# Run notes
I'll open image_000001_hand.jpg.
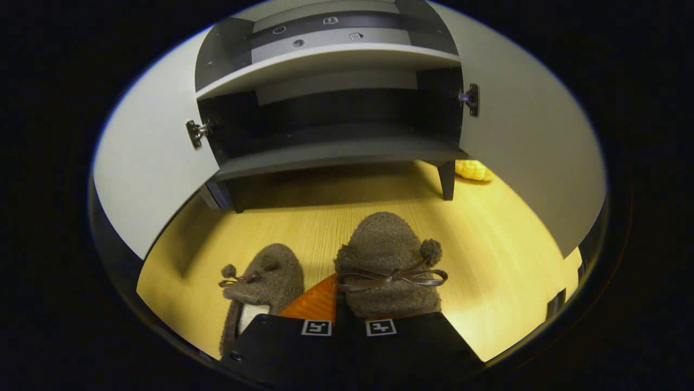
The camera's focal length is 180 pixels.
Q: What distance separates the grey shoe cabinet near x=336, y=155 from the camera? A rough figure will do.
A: 26 centimeters.
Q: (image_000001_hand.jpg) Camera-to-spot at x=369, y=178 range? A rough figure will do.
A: Depth: 41 centimeters.
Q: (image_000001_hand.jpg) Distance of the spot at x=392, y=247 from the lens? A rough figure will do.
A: Roughly 14 centimeters from the viewpoint.
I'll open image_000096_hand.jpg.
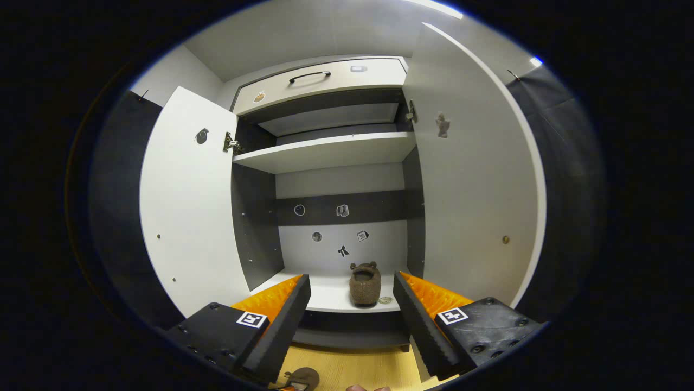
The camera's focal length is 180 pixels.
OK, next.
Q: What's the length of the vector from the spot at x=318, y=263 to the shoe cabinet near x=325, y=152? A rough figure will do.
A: That's roughly 48 centimeters.
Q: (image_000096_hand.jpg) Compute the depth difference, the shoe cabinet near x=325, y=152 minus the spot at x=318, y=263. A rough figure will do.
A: Estimated -20 centimeters.
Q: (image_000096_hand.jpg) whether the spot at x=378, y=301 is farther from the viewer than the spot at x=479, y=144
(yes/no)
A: Yes
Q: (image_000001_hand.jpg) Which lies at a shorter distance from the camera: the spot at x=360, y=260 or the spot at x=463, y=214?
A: the spot at x=360, y=260
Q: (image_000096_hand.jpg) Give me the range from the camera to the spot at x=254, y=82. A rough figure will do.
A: The camera is 37 centimeters from the spot at x=254, y=82.
